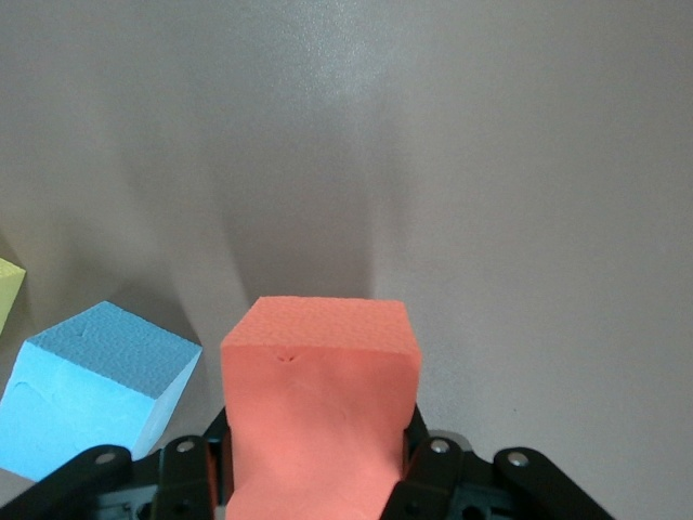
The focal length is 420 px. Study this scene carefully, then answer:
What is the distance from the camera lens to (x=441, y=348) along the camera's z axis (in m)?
0.23

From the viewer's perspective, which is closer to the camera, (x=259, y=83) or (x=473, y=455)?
(x=473, y=455)

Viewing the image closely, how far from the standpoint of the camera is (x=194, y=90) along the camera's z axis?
0.688ft

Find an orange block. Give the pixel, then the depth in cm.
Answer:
(319, 405), 12.3 cm

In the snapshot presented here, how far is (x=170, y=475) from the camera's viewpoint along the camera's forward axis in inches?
3.93

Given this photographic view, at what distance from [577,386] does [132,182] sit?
0.27 meters

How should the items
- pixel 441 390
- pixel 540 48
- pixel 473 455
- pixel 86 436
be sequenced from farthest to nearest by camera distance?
pixel 441 390 → pixel 540 48 → pixel 86 436 → pixel 473 455

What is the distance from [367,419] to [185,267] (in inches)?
5.73

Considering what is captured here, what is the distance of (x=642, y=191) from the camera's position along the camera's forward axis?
0.22 meters

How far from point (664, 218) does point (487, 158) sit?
0.10 meters

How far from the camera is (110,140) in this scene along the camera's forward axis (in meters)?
0.21

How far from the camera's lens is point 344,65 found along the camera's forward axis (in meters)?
0.21

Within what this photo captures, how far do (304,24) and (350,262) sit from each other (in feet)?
0.40

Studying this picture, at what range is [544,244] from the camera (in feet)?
0.73

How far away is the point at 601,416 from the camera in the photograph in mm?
242

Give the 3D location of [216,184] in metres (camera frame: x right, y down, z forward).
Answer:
(-0.070, -0.042, 0.218)

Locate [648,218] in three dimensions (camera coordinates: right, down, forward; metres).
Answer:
(0.159, -0.025, 0.221)

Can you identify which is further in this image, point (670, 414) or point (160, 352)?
point (670, 414)
